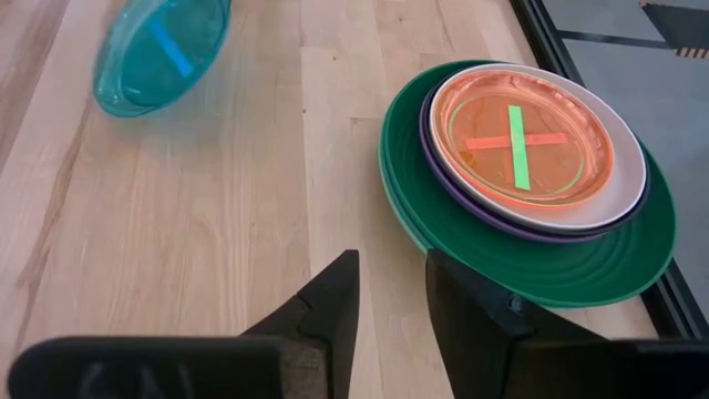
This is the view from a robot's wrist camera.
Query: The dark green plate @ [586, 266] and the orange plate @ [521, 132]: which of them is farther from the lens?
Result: orange plate
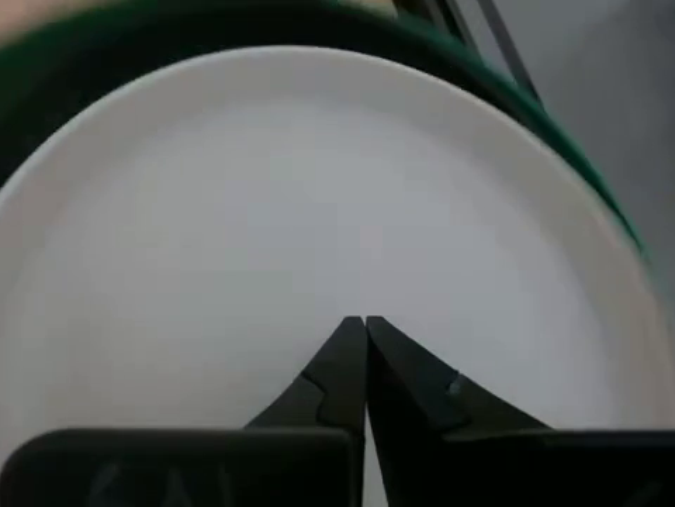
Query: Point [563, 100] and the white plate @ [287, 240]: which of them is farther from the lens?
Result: point [563, 100]
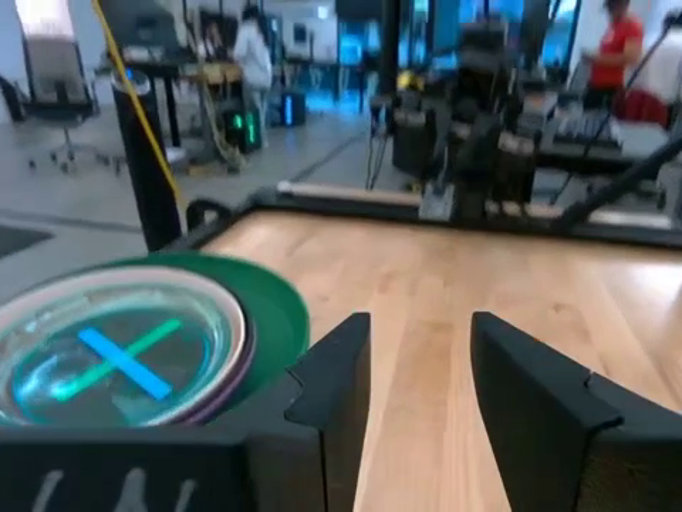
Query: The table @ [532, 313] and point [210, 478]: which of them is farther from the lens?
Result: table @ [532, 313]
